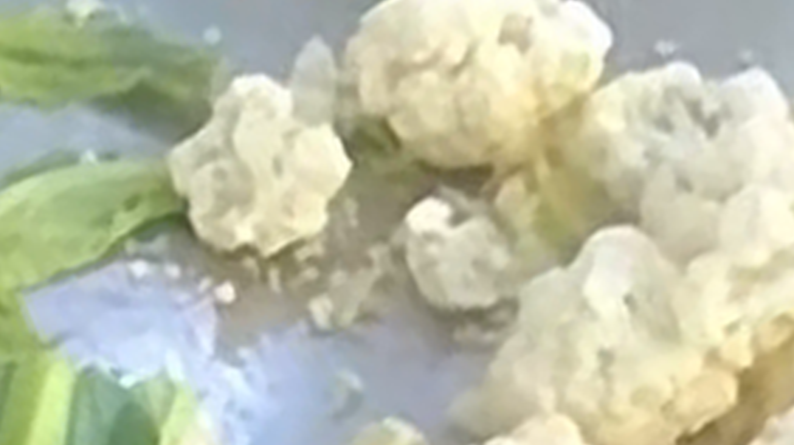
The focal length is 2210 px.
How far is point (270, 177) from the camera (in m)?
0.743
